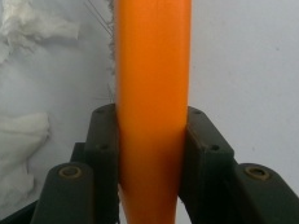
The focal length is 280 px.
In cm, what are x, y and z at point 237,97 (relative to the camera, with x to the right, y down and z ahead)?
(5.9, -1.0, 19.9)

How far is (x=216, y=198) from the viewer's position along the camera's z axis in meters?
0.08

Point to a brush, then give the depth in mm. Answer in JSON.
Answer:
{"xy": [151, 48], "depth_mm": 81}

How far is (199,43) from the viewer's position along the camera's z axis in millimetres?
192

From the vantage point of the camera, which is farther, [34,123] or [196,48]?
[196,48]

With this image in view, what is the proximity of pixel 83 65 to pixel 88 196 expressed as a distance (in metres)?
0.12

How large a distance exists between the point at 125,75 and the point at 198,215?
4.5 centimetres

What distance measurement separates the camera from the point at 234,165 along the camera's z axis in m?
0.08

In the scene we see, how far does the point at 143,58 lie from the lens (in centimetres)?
8.2

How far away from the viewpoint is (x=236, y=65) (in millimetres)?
200

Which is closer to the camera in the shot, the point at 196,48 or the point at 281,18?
the point at 196,48

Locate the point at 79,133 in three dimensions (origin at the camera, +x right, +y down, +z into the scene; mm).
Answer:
(-42, 13, 165)

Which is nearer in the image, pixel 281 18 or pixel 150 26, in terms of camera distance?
pixel 150 26

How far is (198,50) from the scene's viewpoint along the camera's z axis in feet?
0.63

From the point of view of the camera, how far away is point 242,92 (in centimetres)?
20.0

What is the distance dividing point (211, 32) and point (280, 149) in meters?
0.10

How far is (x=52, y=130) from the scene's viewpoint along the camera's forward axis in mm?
160

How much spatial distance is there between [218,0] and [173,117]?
0.463 feet
